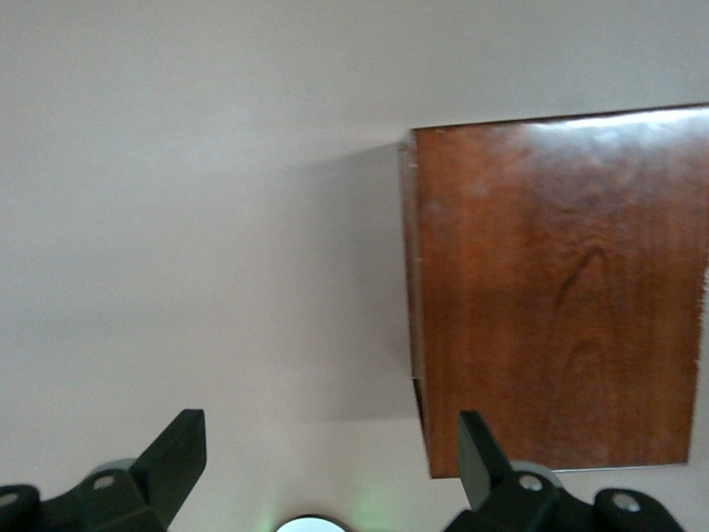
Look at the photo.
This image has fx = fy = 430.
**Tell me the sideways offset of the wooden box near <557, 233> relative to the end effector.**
About 0.186 meters to the right, I think.

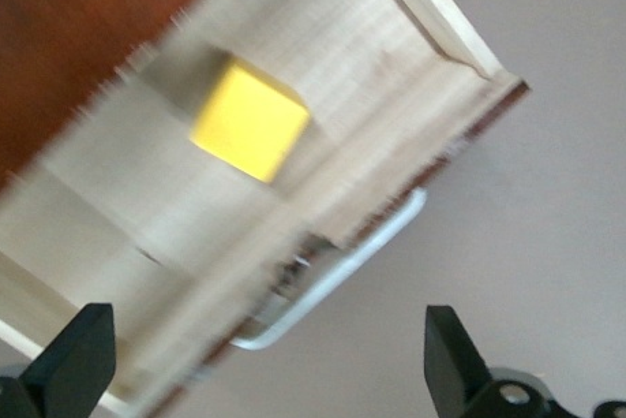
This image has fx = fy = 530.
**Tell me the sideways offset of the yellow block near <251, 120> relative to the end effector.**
About 0.021 meters to the left, I think.

